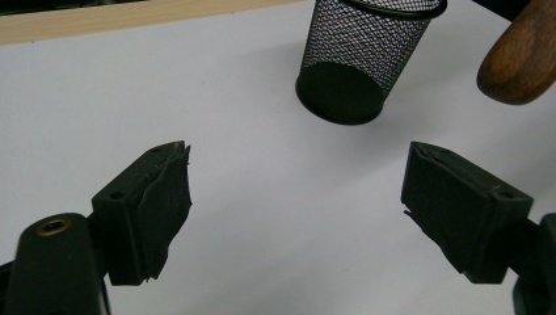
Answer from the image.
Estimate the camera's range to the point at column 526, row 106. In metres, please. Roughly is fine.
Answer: ~0.30 m.
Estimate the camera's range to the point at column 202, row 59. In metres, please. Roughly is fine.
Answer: ~0.27 m.
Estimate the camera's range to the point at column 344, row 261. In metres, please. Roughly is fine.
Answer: ~0.17 m.
